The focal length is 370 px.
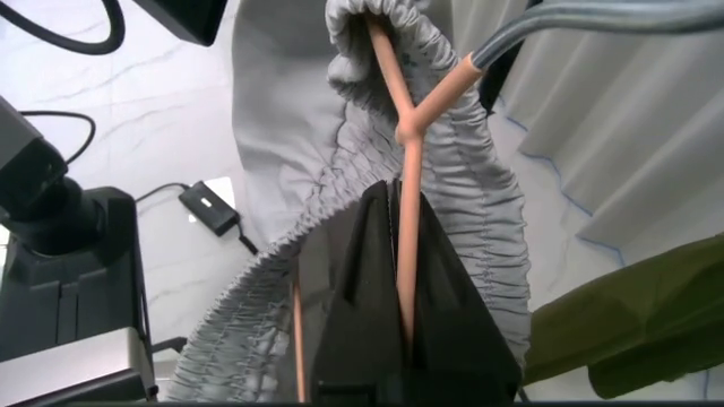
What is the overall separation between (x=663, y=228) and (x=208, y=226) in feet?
4.636

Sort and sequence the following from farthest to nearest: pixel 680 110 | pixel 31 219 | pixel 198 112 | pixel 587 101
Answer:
1. pixel 198 112
2. pixel 587 101
3. pixel 680 110
4. pixel 31 219

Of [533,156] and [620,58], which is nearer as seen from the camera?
[620,58]

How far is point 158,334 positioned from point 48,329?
688 millimetres

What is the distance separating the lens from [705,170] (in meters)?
0.921

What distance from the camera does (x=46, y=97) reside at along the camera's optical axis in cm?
146.9

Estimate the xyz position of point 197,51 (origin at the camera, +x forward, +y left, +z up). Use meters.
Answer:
(1.706, 0.750, 0.712)

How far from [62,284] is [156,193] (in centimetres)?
91.6

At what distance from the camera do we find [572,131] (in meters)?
1.332

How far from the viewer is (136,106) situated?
4.877ft

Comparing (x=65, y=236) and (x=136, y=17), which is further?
(x=136, y=17)

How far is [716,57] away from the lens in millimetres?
847

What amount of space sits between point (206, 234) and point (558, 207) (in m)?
1.279

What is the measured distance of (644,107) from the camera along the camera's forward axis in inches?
40.62

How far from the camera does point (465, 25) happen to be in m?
1.634

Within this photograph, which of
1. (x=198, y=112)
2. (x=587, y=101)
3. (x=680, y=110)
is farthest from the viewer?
(x=198, y=112)

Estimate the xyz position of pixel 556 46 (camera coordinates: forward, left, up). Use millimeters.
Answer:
(1279, -702, 553)

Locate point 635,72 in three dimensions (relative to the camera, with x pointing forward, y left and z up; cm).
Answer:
(105.7, -81.5, 38.3)

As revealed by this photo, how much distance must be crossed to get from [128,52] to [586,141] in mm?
1954

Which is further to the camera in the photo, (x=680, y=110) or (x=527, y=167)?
(x=527, y=167)

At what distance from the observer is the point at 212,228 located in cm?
119.4

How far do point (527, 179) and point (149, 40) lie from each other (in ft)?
5.946

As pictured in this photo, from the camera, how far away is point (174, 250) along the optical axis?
3.842ft
